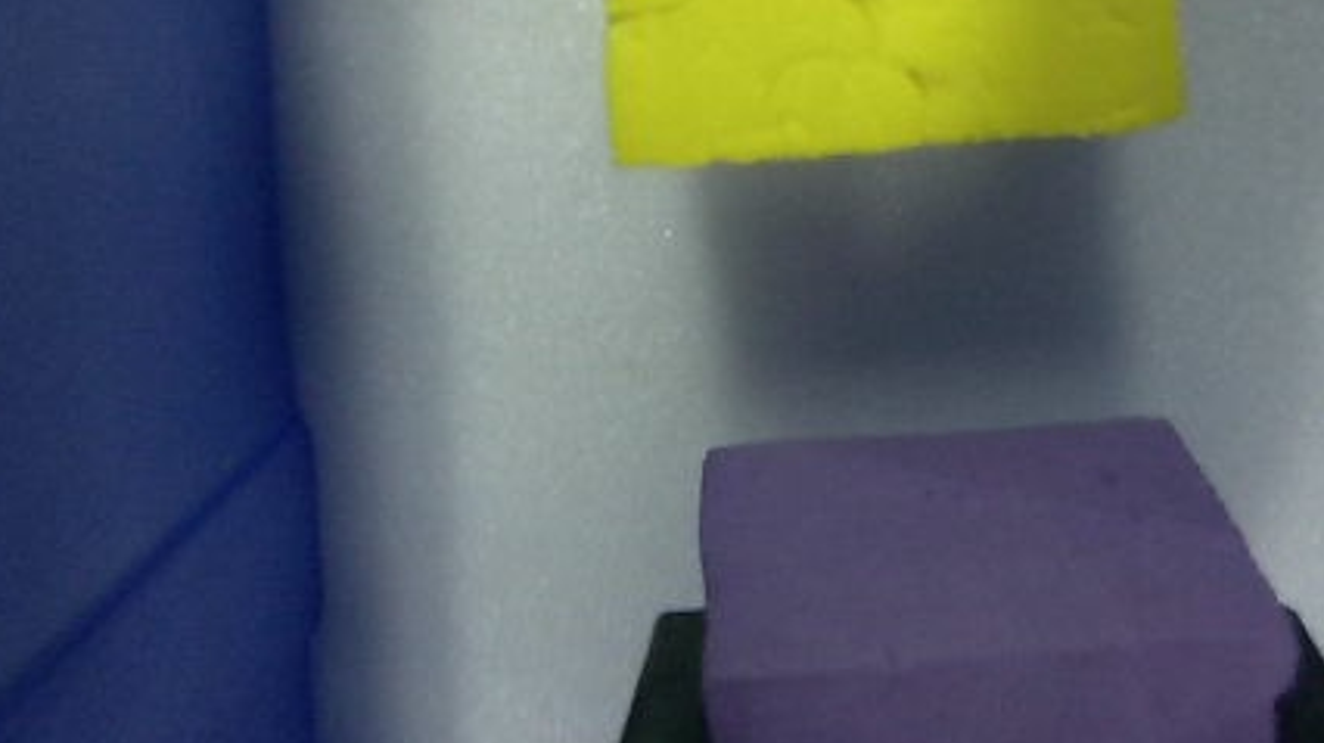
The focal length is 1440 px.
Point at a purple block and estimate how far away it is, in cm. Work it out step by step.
Pixel: (999, 654)
Opposite edges: (707, 668), (1291, 668)
Span in the image = 1291 - 707 = 584 px
Real span ≈ 5.3 cm
Depth = focal length * real span / span in the image = 1440 * 5.3 / 584 = 13.1 cm
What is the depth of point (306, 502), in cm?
21.2
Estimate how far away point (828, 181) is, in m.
0.207
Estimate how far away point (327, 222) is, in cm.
20.5
